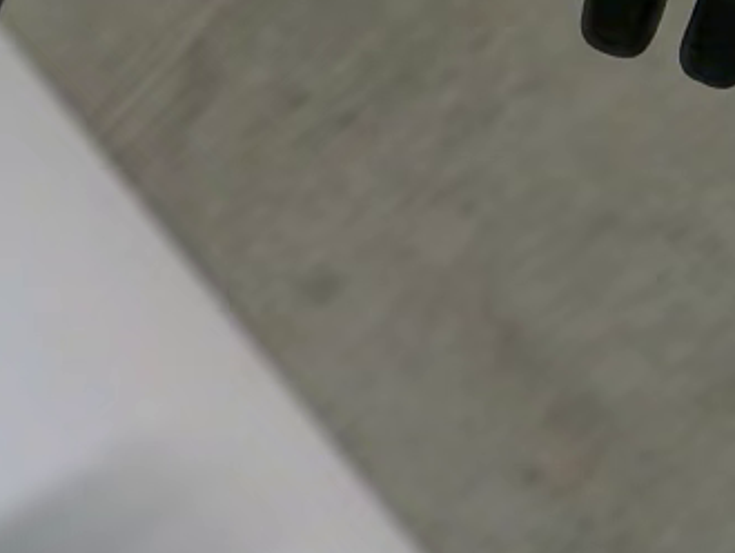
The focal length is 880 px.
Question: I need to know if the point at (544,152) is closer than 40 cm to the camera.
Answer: no

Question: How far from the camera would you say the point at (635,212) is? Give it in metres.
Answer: 0.571 m

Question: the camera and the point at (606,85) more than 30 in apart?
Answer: no

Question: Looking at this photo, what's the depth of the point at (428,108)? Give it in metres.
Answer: 0.605 m

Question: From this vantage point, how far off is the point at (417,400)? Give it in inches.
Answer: 25.1 in

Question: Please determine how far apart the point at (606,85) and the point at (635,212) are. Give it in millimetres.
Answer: 84 mm

